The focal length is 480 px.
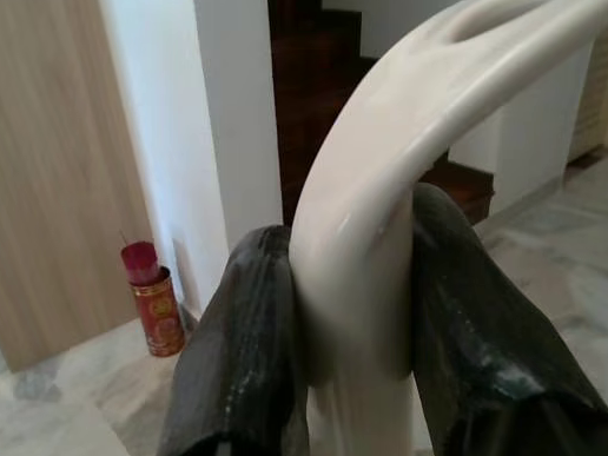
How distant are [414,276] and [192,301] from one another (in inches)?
47.54

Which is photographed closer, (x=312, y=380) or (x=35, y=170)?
(x=312, y=380)

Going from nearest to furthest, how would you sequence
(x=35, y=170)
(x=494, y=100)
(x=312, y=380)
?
(x=494, y=100), (x=312, y=380), (x=35, y=170)

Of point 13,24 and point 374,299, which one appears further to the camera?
point 13,24

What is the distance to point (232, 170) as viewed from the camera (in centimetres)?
89.9

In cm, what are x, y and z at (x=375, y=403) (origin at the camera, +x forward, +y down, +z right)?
(8.2, 3.0, 1.2)

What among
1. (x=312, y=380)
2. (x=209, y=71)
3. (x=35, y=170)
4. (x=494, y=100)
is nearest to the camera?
(x=494, y=100)

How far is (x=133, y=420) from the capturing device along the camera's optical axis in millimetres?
1054

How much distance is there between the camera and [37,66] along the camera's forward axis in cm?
99.3

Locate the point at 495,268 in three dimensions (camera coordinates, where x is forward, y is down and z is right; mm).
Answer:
(70, 6, 28)

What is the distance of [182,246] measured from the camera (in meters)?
1.152

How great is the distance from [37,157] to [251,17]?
0.591 metres

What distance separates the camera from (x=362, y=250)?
0.064 meters

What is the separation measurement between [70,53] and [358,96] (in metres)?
1.139

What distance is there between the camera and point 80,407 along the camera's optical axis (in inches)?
43.08

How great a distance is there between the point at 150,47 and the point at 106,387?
794mm

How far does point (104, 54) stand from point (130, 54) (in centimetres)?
10.6

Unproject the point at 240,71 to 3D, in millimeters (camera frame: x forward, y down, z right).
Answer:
(853, -282, -114)

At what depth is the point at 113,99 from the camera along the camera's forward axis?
3.641ft

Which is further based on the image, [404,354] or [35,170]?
[35,170]

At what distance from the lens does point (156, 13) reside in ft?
2.829

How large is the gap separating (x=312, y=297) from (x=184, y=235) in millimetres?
1080

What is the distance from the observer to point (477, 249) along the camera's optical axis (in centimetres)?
7.3
